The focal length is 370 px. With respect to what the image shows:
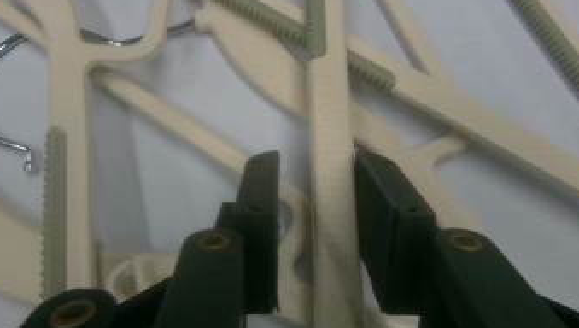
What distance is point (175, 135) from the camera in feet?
0.400

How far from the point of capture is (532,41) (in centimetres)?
14.4

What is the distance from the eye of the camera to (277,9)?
0.134 meters

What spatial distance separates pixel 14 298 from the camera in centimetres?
10.4

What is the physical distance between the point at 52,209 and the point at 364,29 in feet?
0.387

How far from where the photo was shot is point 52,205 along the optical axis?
92 mm

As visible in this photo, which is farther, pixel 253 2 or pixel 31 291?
pixel 253 2

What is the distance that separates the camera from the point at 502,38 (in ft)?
0.470

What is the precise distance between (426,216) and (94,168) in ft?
0.327

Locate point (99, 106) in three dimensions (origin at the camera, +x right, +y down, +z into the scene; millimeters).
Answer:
(-64, -19, 123)

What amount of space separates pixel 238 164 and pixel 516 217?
0.092 metres

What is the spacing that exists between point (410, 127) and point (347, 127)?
43 millimetres

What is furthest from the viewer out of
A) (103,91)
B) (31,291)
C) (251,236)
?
(103,91)

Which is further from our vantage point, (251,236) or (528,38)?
(528,38)

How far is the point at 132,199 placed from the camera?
4.52 inches

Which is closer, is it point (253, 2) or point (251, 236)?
point (251, 236)

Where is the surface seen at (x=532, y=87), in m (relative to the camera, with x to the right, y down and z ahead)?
(0.090, -0.028, 0.137)

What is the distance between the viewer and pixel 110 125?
0.121 m

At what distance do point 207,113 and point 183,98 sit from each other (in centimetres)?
1.0

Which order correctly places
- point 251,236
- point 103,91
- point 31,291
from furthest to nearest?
point 103,91 > point 31,291 > point 251,236

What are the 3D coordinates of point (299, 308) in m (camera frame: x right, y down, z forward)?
(0.003, 0.041, 0.106)

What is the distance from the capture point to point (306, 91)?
12.9cm
